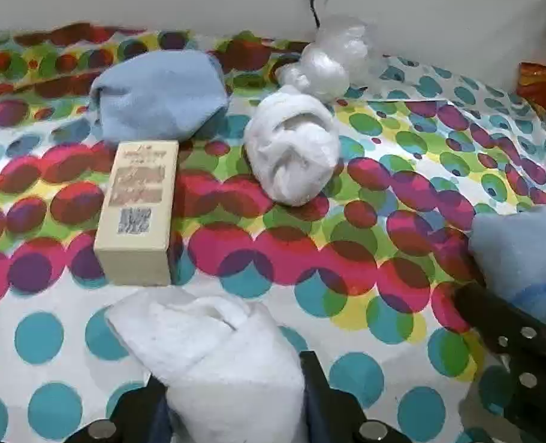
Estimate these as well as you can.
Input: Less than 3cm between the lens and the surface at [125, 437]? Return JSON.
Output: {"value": false}
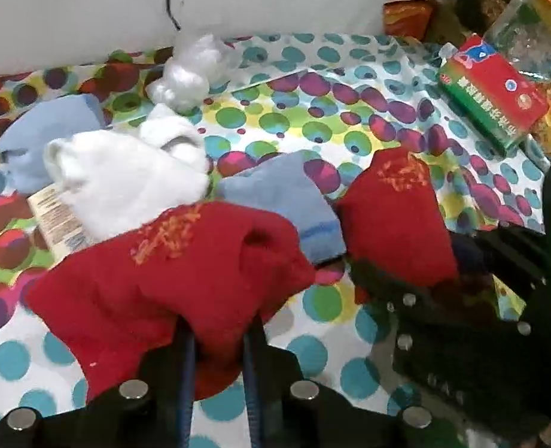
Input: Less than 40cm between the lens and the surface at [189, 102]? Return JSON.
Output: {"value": true}
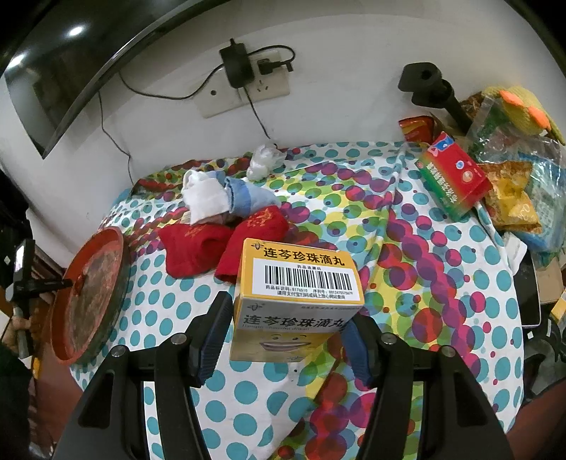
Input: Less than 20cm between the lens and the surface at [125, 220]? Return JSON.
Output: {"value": false}
